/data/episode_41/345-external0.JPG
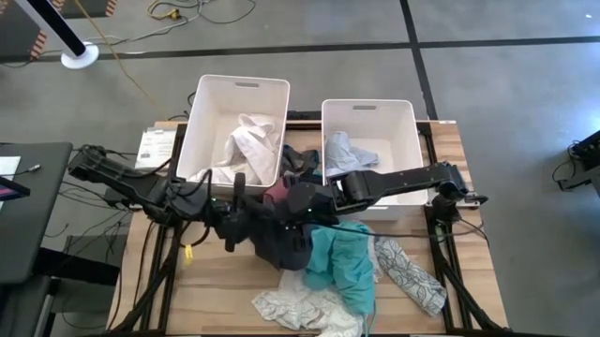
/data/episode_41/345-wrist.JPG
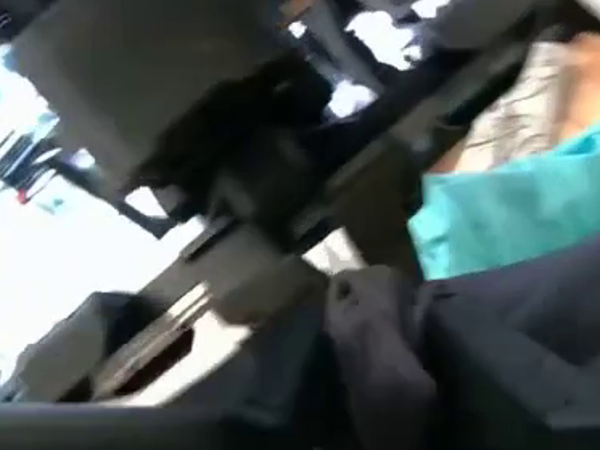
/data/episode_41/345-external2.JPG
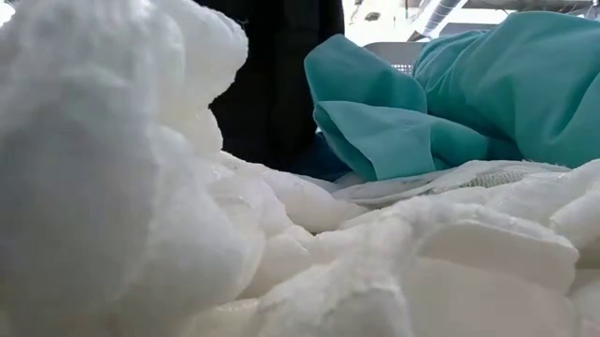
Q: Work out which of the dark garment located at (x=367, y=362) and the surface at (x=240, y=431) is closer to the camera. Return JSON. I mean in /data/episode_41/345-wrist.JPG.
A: {"answer": "surface at (x=240, y=431)"}
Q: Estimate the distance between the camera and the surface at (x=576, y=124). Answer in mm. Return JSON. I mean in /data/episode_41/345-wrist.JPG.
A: {"answer_mm": 571}
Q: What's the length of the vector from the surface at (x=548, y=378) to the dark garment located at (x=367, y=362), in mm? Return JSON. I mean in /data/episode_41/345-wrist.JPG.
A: {"answer_mm": 28}
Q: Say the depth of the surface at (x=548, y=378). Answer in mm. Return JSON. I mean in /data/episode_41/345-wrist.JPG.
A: {"answer_mm": 64}
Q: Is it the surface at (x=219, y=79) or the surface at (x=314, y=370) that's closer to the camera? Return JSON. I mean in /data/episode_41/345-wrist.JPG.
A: {"answer": "surface at (x=314, y=370)"}
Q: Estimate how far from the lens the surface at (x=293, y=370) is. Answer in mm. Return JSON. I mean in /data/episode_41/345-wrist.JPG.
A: {"answer_mm": 67}
